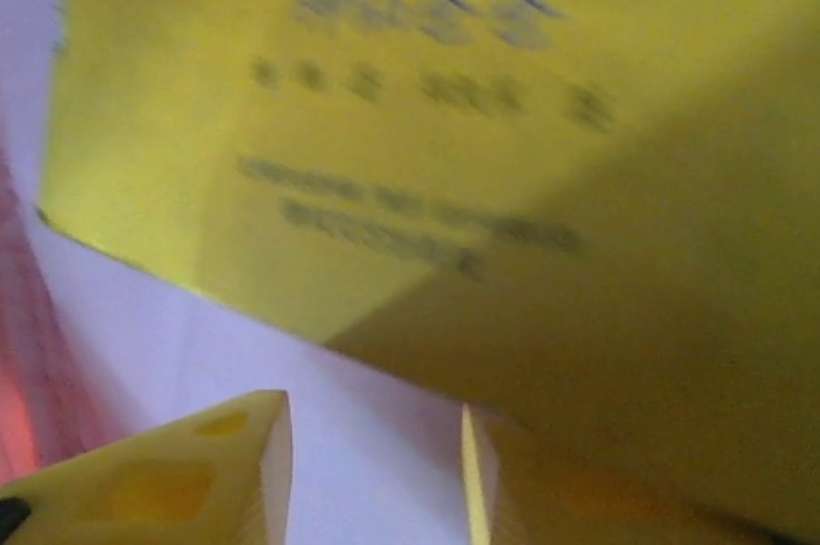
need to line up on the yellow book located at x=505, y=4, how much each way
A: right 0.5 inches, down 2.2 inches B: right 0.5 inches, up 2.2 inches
B: right 0.5 inches, up 2.2 inches
